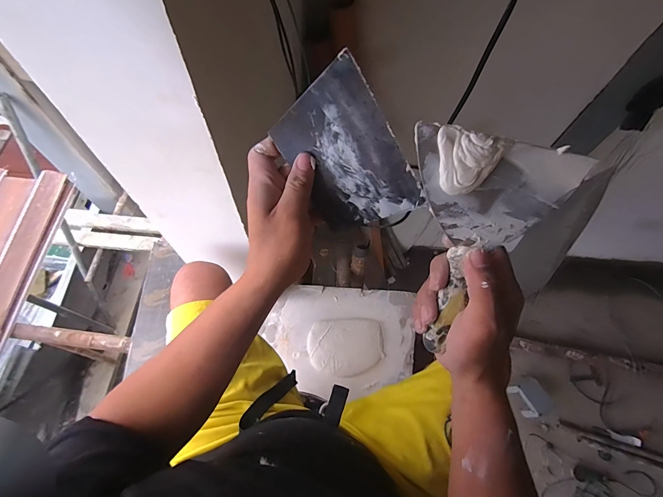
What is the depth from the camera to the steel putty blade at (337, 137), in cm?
32.1
